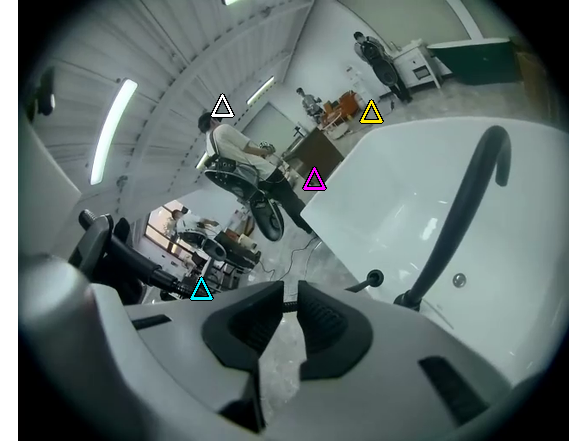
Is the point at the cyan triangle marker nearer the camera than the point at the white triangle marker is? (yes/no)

Yes

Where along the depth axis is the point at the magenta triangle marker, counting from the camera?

About 1.87 metres from the camera.

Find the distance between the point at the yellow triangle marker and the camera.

2.36 metres, roughly.

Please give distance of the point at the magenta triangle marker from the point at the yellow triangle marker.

~2.65 metres

